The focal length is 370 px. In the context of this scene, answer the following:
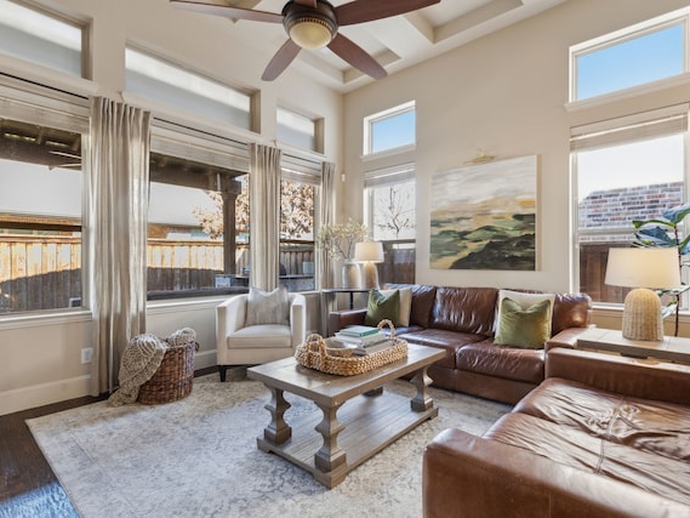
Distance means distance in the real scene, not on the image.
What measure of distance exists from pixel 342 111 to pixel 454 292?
3.25 meters

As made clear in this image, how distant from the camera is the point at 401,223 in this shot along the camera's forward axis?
195 inches

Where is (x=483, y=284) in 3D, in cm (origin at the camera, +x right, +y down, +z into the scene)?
(154, 28, 412)

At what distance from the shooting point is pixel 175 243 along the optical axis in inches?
155

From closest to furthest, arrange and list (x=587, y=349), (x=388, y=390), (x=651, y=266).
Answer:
1. (x=651, y=266)
2. (x=587, y=349)
3. (x=388, y=390)

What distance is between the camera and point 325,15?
2.21m

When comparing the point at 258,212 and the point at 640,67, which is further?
the point at 258,212

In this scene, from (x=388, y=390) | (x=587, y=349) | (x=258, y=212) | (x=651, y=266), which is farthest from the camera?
(x=258, y=212)

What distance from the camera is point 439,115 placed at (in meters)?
4.49

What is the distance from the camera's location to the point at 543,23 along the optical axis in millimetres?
3725

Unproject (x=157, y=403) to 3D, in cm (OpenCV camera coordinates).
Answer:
(-149, 114, 297)

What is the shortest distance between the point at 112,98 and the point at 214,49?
1310 millimetres

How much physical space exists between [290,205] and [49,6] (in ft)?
9.49

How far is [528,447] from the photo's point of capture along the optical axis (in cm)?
147

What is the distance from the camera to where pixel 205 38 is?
3973mm

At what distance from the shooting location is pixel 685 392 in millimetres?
1858

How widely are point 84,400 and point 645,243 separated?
4.73m

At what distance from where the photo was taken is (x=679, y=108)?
9.92 ft

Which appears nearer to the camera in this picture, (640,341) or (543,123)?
(640,341)

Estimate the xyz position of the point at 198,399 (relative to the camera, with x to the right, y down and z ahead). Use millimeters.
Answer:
(-1202, 1153, 3075)

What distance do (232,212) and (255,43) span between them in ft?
6.46

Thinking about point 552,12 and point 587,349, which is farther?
point 552,12

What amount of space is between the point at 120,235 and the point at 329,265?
8.67ft
